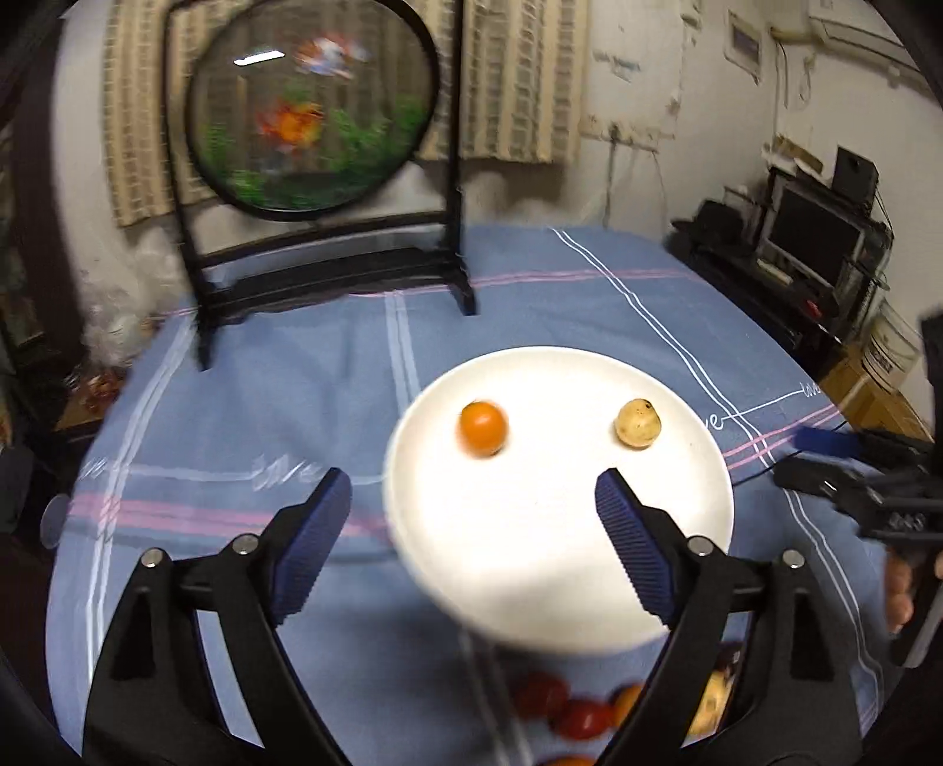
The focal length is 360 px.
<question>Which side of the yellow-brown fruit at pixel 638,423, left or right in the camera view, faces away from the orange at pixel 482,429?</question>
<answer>right</answer>
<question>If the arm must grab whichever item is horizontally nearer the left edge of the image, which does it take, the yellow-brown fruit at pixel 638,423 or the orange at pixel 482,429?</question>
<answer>the orange</answer>
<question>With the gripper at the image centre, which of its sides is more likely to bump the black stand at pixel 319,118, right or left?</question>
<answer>left</answer>
